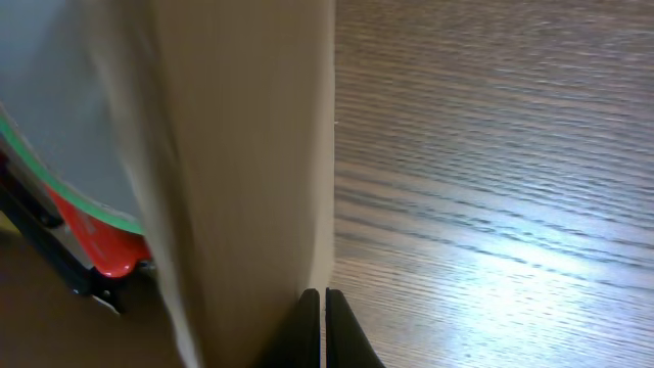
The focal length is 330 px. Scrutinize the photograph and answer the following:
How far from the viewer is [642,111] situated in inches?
4.33

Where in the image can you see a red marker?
[101, 249]

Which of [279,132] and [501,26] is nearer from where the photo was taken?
[501,26]

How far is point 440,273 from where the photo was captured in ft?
0.496

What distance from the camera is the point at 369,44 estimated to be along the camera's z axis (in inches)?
4.63

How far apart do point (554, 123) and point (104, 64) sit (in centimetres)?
17.2

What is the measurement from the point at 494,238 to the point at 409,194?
41 mm

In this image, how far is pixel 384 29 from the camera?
4.51 inches

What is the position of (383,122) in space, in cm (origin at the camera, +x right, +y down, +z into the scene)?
(2.3, -2.3, 12.8)

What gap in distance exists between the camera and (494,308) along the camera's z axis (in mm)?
153

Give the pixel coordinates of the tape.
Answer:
(61, 153)

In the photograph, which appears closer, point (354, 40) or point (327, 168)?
point (354, 40)

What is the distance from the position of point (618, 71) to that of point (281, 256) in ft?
0.471

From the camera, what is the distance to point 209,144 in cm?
13.8

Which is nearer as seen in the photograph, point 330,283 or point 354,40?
point 354,40

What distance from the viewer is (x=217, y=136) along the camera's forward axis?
137 mm

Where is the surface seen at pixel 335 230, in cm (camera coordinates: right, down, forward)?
(0.5, 2.2, 15.2)

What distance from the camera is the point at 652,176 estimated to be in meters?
0.117

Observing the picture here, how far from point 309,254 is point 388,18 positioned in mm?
104
